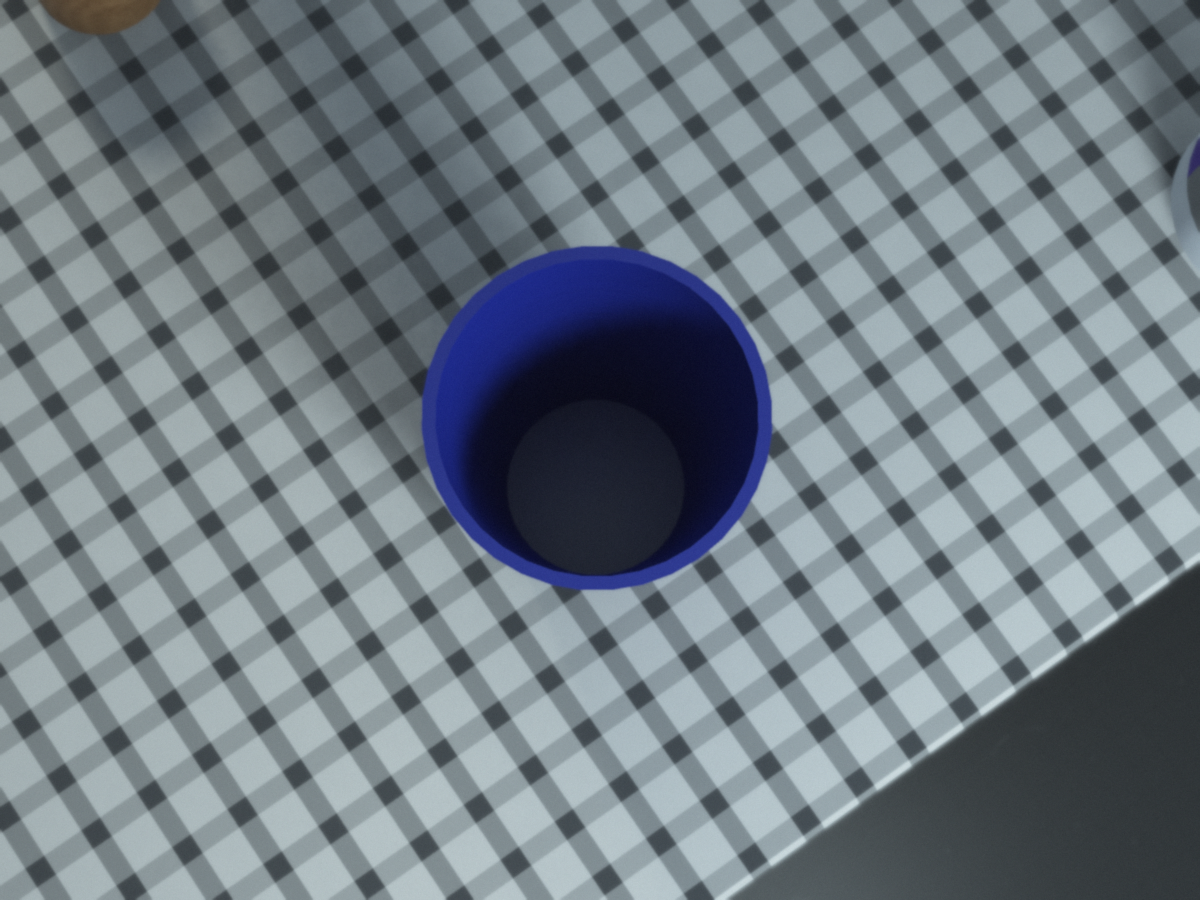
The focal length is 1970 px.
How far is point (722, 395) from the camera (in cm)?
45.5
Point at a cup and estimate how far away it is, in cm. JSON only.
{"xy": [596, 418], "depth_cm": 52.3}
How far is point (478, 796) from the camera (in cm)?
51.0
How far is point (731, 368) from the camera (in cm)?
43.9
